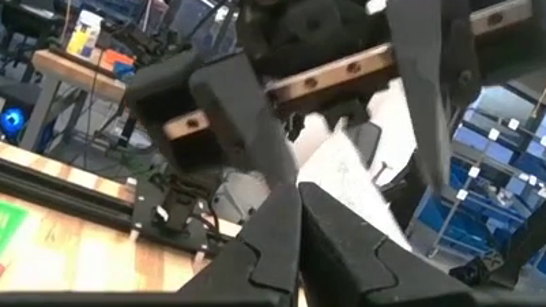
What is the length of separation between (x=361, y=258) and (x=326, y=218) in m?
0.016

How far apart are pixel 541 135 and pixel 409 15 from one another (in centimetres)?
521.2

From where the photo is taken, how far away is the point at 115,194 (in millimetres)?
758

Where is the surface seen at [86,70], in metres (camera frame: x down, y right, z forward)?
(-0.356, -0.801, 1.844)

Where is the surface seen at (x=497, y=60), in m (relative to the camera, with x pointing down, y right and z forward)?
(-0.041, 0.098, 0.193)

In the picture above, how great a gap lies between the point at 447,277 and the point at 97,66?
211.9 centimetres

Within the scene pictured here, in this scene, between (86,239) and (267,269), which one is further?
(86,239)

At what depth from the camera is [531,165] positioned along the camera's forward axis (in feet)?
15.149

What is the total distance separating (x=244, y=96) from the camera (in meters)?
0.184

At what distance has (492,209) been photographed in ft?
15.047

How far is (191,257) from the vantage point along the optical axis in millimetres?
691

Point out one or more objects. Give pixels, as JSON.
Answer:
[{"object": "packet", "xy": [353, 182]}]

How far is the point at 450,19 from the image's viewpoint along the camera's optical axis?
0.174 m

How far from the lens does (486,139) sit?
4.641 m

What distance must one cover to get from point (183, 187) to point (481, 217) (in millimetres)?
4544

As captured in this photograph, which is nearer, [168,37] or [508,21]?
[508,21]

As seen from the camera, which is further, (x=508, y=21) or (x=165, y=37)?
(x=165, y=37)

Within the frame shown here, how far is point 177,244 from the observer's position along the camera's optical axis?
2.240 feet
